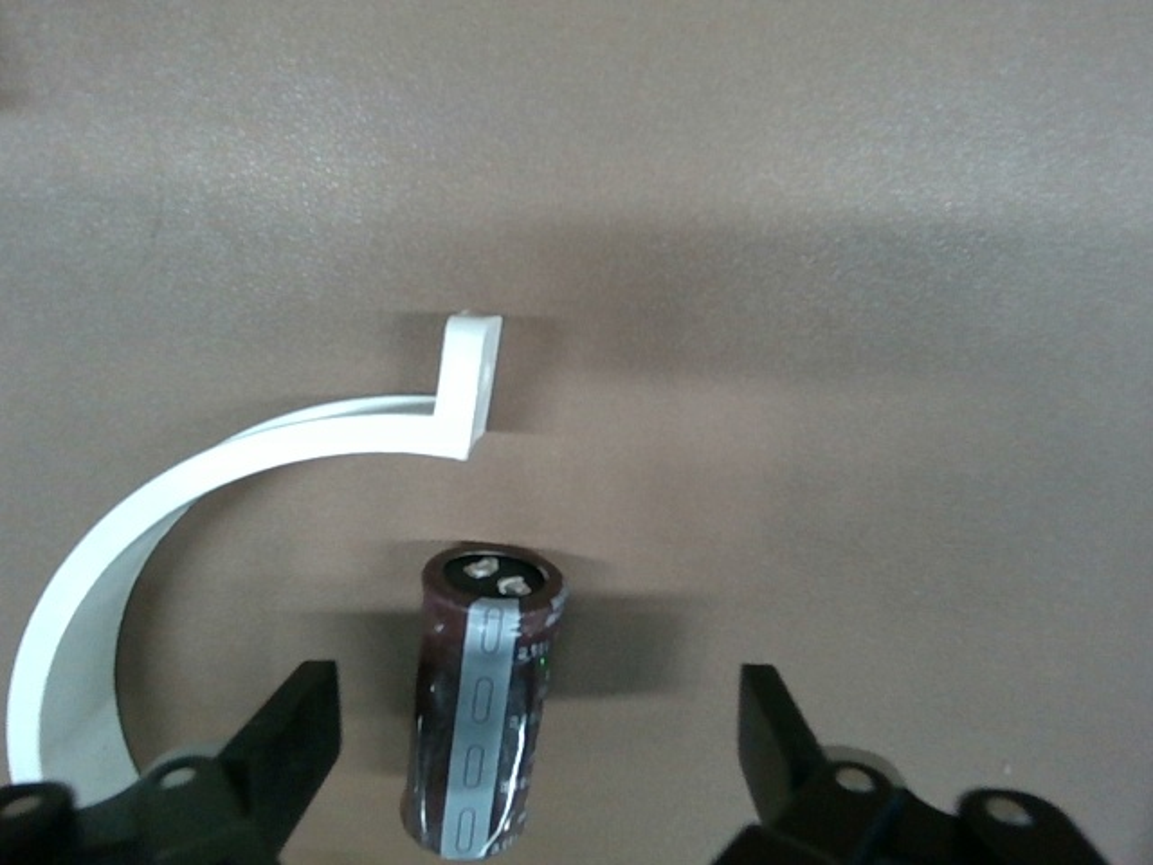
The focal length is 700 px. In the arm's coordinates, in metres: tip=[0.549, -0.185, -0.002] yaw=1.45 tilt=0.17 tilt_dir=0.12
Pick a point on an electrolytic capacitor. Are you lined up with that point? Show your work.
Electrolytic capacitor: pixel (485, 700)
Where the gripper would land: (538, 704)
Gap right in the picture ~ -0.010 m
Gap up in the picture ~ 0.016 m
Picture right, in the arm's axes = (cos(yaw), sin(yaw)) = (cos(1.45), sin(1.45)) = (0.121, 0.993)
Picture up, in the arm's axes = (-sin(yaw), cos(yaw)) = (-0.993, 0.121)
Move = gap right * picture right + gap up * picture up = -0.010 * (0.121, 0.993) + 0.016 * (-0.993, 0.121) = (-0.017, -0.008) m
Goal = tip + move = (0.549, -0.185) + (-0.017, -0.008) = (0.532, -0.193) m
Length of the move = sqrt((-0.017)**2 + (-0.008)**2) = 0.019 m
Lined up (within 0.02 m)? 0.019 < 0.02, so yes
